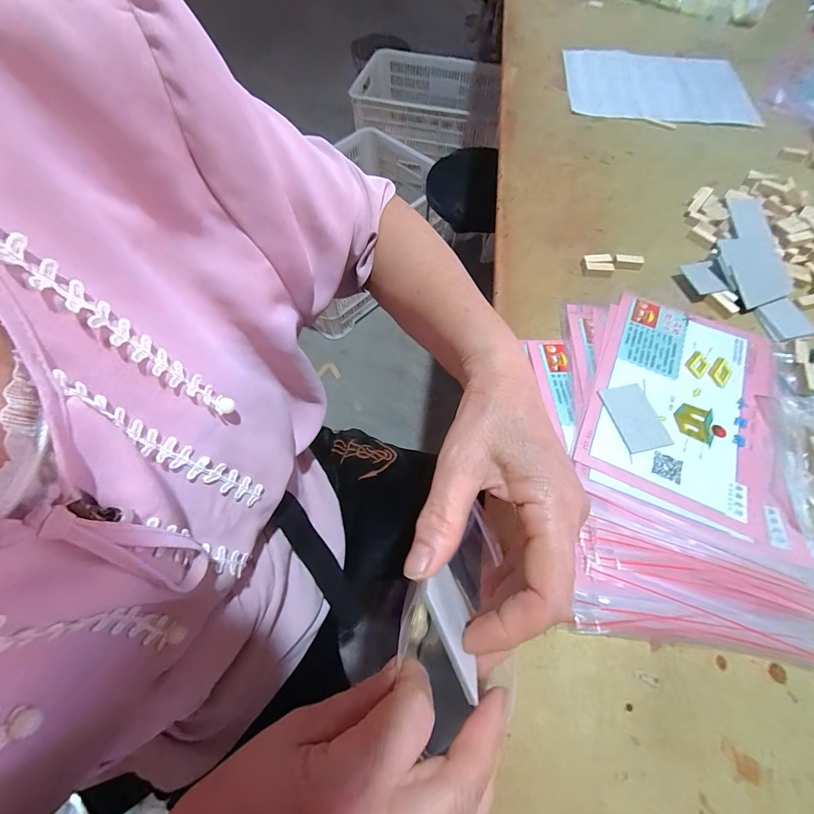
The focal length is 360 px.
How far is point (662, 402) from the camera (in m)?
0.322
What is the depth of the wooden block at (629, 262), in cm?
40.1
